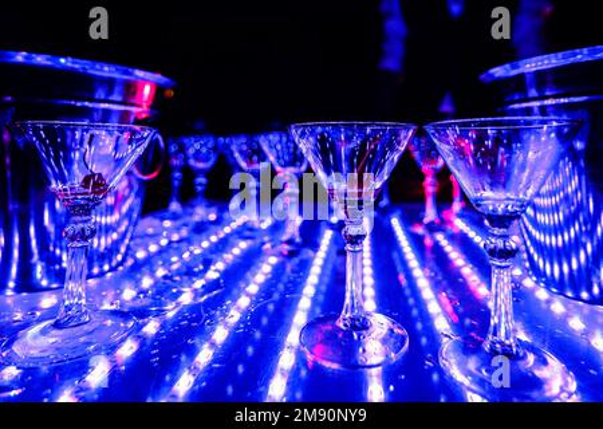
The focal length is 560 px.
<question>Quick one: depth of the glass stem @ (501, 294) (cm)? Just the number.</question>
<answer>34.0</answer>
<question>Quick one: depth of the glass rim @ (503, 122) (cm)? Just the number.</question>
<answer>32.7</answer>
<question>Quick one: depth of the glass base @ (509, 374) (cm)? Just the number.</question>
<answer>31.5</answer>
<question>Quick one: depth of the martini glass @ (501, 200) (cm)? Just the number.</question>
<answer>33.0</answer>
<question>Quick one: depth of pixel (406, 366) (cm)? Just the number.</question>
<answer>32.4</answer>
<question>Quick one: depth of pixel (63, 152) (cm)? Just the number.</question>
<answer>35.6</answer>
